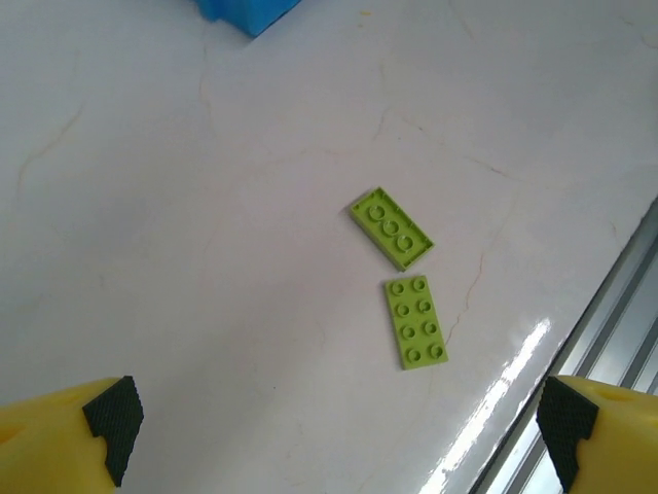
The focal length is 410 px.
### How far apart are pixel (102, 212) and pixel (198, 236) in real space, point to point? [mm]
Around 79 millimeters.

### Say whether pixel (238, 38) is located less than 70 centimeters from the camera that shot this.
yes

